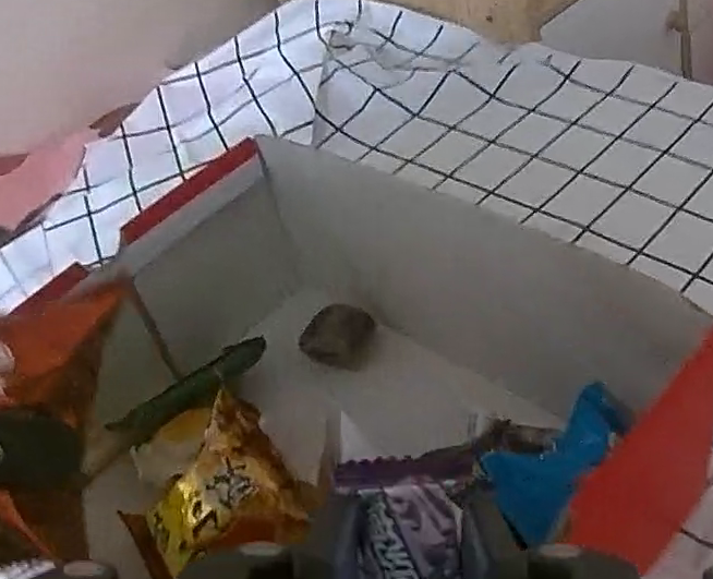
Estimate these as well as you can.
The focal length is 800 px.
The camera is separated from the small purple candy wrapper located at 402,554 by 12.7 centimetres.
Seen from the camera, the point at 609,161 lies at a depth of 51.9 centimetres.
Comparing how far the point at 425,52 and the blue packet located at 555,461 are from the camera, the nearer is the blue packet located at 555,461.
